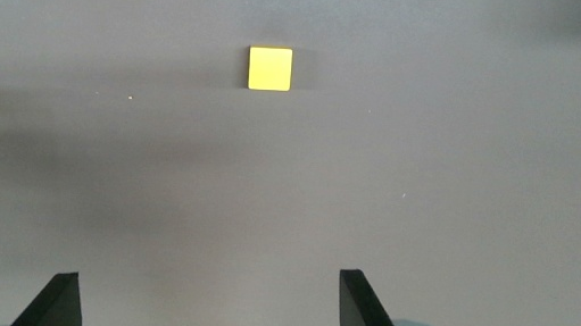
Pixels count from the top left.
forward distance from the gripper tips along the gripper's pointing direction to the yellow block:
368 millimetres
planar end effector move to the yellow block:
Right by 52 millimetres, up by 83 millimetres
